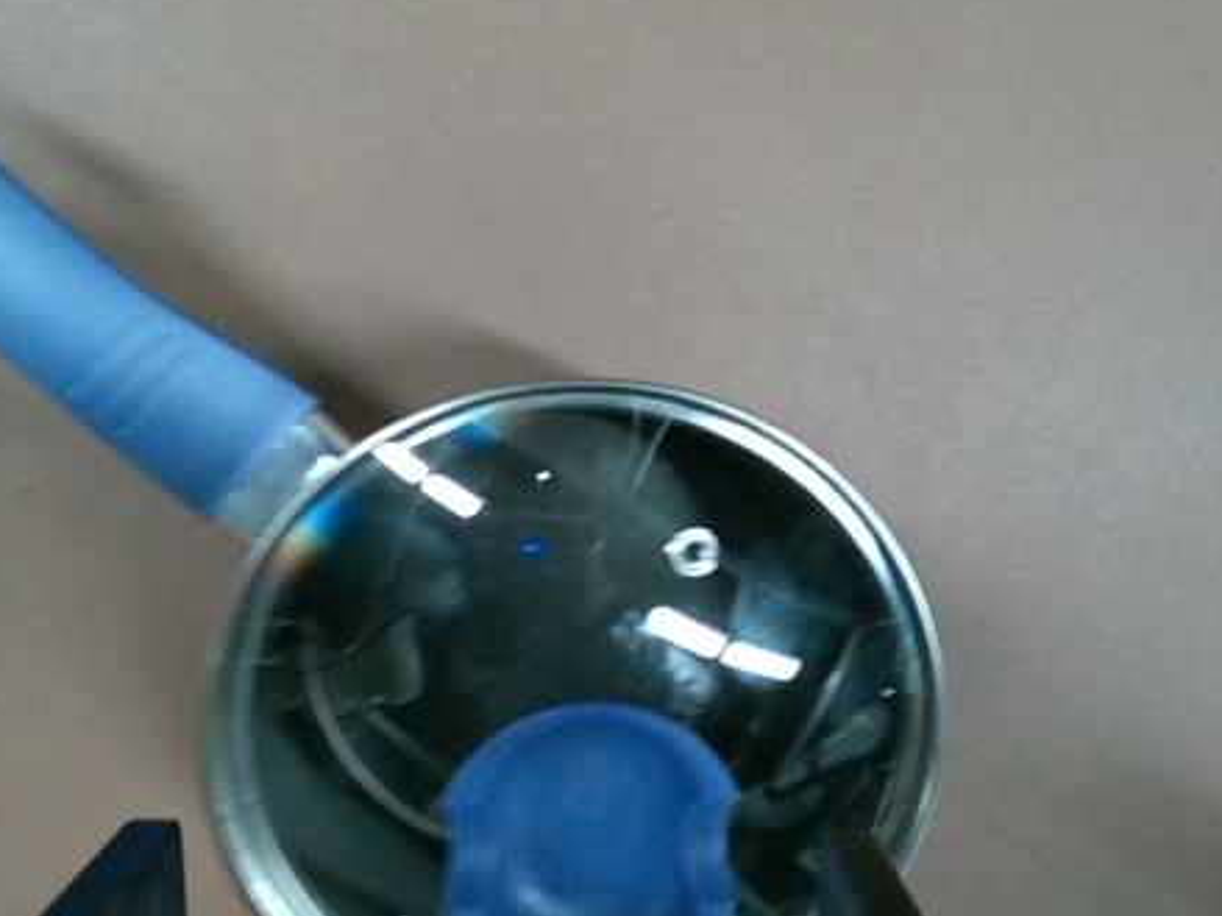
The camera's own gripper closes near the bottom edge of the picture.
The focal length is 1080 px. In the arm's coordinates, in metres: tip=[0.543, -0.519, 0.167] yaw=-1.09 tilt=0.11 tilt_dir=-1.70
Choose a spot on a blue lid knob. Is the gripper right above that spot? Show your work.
Blue lid knob: pixel (591, 881)
Where the gripper would land: (498, 788)
Error right in the picture ~ 0.017 m
Error up in the picture ~ -0.019 m
Picture right, in the arm's axes = (cos(yaw), sin(yaw)) = (cos(-1.09), sin(-1.09)) = (0.462, -0.887)
Picture up, in the arm's axes = (-sin(yaw), cos(yaw)) = (0.887, 0.462)
Move = error right * picture right + error up * picture up = 0.017 * (0.462, -0.887) + (-0.019) * (0.887, 0.462) = (-0.009, -0.024) m
Target = tip + move = (0.543, -0.519) + (-0.009, -0.024) = (0.534, -0.543) m
Distance to move = sqrt((-0.009)**2 + (-0.024)**2) = 0.026 m
Lined up (within 0.02 m)? 0.026 >= 0.02, so no
